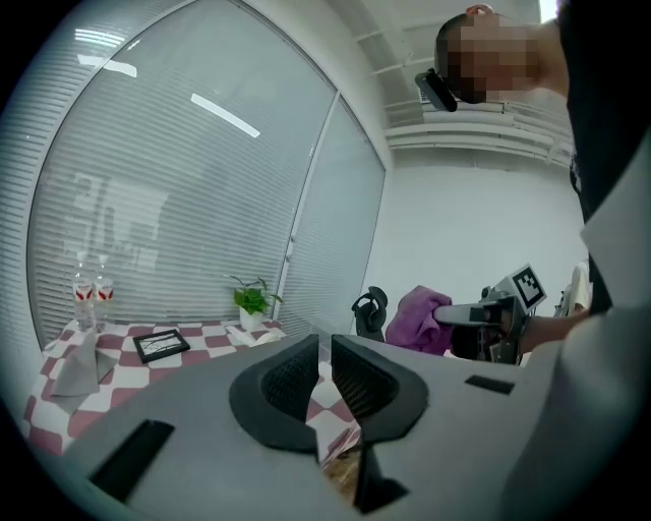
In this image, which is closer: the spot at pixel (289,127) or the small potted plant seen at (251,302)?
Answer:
The small potted plant seen at (251,302)
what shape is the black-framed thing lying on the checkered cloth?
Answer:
it's a flat rectangle.
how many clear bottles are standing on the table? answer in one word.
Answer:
two
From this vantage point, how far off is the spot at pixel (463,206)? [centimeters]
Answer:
132.3 centimetres
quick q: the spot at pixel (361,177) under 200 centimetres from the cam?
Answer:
Yes
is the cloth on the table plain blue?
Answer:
no, it has a red and white checkered pattern.
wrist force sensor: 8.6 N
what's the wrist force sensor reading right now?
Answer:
it reads 8.6 N
